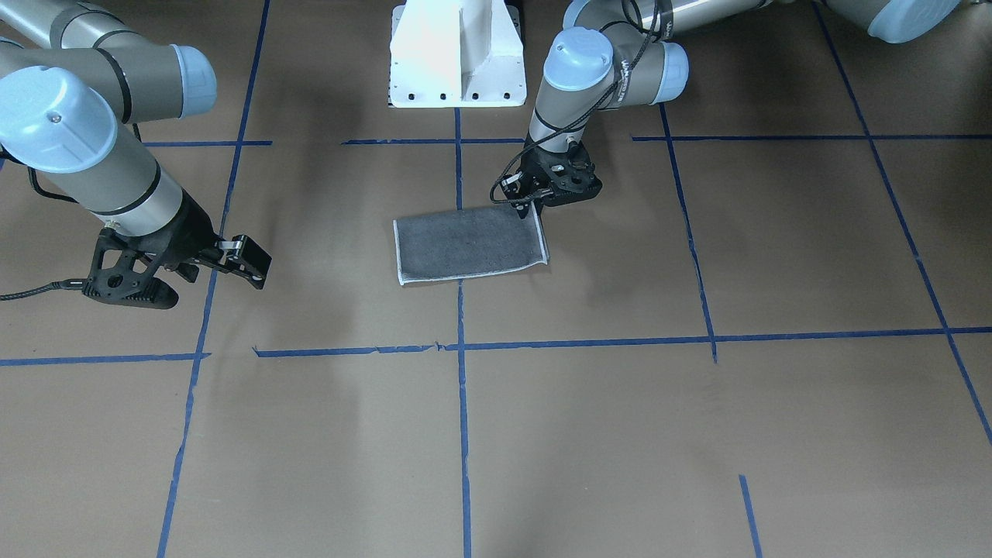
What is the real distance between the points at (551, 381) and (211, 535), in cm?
51.0
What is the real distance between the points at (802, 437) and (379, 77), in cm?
96.9
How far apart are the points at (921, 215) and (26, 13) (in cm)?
135.4
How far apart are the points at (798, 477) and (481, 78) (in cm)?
86.3
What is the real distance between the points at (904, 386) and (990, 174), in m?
0.506
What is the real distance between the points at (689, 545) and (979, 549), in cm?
41.5
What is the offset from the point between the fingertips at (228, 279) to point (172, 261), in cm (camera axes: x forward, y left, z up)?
-12.4, -0.3, 1.8
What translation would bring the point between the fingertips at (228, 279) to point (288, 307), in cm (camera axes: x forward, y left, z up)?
15.6, -1.7, -4.3
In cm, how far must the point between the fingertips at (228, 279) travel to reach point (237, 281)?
18.1
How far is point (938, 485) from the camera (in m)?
0.781
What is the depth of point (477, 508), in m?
0.739
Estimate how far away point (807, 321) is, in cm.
88.0
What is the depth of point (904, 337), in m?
0.878
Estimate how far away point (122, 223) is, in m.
0.502
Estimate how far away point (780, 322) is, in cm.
87.8
